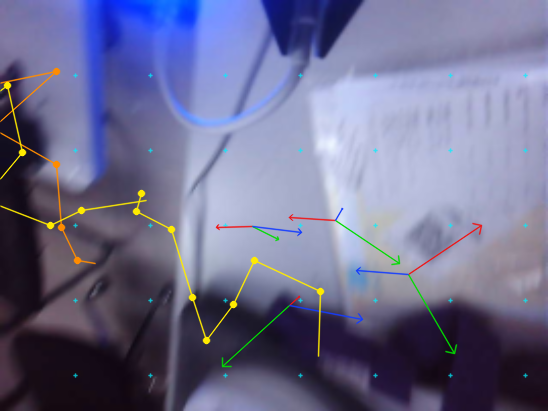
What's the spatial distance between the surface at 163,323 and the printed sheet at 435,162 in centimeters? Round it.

roughly 148 centimetres

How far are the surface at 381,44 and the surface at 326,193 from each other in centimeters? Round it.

roughly 12 centimetres

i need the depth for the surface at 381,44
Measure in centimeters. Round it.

roughly 27 centimetres

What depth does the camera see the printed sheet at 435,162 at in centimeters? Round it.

roughly 27 centimetres

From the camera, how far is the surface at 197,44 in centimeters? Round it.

roughly 32 centimetres

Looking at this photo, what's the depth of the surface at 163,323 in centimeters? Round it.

roughly 156 centimetres

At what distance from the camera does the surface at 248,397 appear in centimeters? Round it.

roughly 33 centimetres

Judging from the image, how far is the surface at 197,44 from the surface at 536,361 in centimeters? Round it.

roughly 37 centimetres

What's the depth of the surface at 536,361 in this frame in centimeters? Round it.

roughly 31 centimetres

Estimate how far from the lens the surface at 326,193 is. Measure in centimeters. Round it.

roughly 32 centimetres

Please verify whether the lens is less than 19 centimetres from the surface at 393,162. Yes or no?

no

